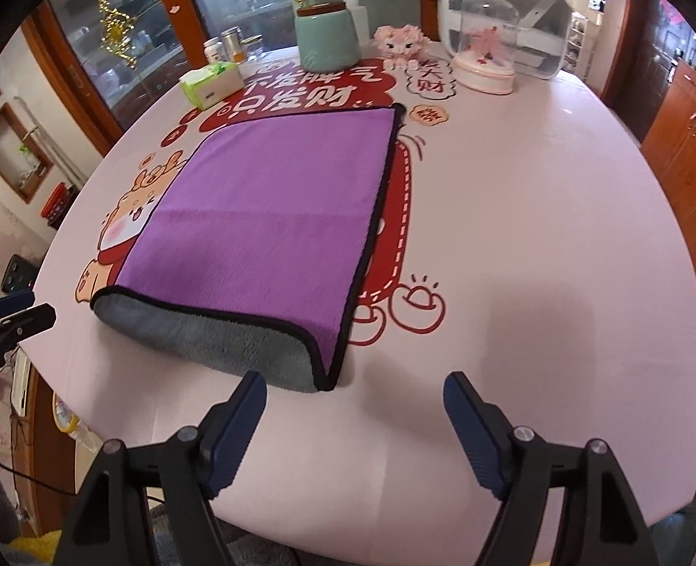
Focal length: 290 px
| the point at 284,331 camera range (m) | 0.190 |
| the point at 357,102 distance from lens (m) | 0.353 |
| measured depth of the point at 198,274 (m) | 0.247 |
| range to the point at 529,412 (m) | 0.161 |
